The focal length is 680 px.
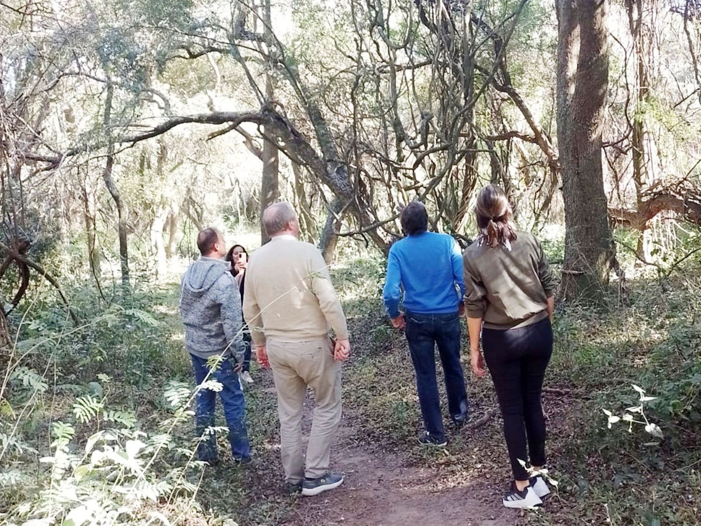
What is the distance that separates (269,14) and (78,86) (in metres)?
3.24

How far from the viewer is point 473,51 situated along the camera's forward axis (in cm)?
763

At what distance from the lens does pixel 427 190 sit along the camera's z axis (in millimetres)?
8190

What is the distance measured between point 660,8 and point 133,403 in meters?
7.96

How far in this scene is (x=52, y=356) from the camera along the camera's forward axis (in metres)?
4.21

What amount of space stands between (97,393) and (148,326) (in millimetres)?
4459

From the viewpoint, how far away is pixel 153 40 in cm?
968

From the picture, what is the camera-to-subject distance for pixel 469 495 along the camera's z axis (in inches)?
171

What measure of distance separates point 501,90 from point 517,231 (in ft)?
19.9

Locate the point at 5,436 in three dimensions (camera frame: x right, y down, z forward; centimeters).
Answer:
(-179, 90, 355)

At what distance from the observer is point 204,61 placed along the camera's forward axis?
18416 mm

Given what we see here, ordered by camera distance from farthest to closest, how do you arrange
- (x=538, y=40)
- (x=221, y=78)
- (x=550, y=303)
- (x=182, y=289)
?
(x=221, y=78) > (x=538, y=40) > (x=182, y=289) > (x=550, y=303)

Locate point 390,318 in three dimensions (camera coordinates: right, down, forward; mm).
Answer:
(310, 425, 5162)

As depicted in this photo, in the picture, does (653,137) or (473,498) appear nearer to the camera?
(473,498)

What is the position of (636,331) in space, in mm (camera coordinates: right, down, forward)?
(2810, 674, 6566)

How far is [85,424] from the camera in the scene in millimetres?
6028

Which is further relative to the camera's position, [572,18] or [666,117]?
[666,117]

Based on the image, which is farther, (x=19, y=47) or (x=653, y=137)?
(x=653, y=137)

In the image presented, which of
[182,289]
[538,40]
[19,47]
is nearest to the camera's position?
[182,289]

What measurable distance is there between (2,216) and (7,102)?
4.09 feet

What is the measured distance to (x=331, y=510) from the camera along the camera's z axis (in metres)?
4.42

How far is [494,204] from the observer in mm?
3815

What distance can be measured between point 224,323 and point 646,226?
23.7 feet
